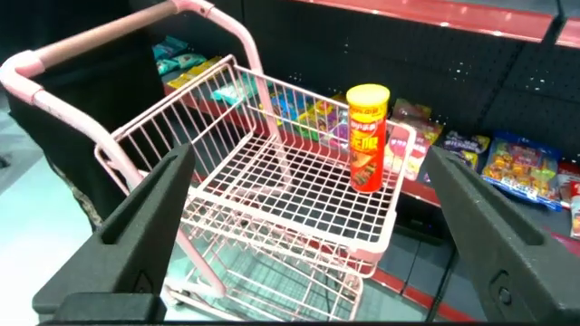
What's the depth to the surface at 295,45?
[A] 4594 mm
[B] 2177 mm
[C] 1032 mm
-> [C]
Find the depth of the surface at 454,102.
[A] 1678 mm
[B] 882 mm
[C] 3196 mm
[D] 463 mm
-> [B]
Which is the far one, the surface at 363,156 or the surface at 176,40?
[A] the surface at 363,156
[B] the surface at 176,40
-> [B]
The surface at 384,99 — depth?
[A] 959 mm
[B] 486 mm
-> [B]
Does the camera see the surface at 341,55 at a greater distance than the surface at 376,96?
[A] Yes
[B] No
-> [A]
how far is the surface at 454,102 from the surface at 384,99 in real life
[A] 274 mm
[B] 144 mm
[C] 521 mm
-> [C]
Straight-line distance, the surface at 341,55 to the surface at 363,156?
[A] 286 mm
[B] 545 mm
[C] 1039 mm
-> [B]
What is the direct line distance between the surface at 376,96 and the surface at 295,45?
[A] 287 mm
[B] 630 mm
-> [B]
